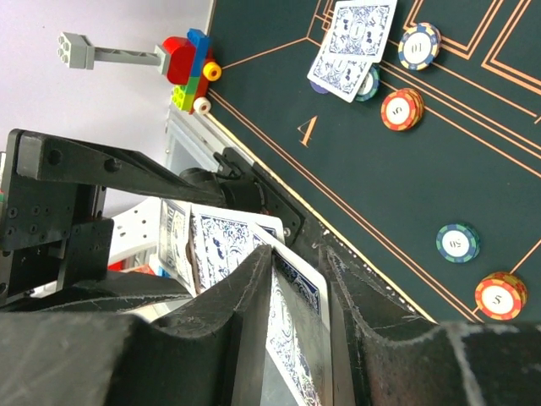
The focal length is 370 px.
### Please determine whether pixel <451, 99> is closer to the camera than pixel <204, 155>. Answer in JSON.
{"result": true}

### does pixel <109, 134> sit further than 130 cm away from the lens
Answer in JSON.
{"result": false}

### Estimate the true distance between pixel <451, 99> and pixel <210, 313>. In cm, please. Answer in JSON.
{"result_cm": 34.8}

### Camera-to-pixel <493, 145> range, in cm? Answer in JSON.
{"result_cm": 32.3}

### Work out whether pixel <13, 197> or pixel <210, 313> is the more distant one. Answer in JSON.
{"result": "pixel <13, 197>"}

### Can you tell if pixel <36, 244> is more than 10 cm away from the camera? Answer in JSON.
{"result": true}

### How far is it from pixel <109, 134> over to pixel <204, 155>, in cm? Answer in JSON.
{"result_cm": 18.6}

